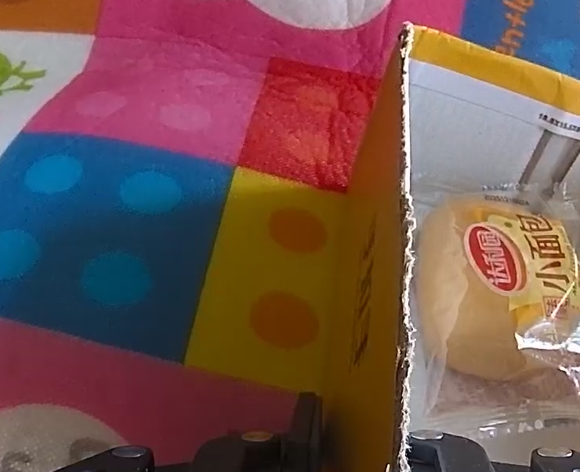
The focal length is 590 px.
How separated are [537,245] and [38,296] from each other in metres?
0.17

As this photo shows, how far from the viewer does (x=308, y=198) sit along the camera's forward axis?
237mm

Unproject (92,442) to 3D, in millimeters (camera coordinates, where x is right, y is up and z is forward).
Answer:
(-56, -57, 151)

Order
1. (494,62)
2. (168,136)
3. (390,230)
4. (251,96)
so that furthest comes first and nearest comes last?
(251,96), (168,136), (494,62), (390,230)

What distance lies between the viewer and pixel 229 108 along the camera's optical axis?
0.27 meters

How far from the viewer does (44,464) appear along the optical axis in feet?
0.47

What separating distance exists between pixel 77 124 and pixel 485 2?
0.728 feet

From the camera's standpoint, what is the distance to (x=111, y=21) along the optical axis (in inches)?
11.75

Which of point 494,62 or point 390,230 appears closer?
point 390,230

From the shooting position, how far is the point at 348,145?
266mm

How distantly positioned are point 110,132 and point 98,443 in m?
0.14

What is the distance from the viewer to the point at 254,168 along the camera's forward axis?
0.799 feet

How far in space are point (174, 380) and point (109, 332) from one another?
0.087ft

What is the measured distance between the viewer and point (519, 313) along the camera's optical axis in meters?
0.17

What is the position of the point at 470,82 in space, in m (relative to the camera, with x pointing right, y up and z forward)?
(0.064, 0.056, 0.198)

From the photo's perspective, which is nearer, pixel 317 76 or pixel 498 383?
pixel 498 383

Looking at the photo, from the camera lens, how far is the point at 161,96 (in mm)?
269
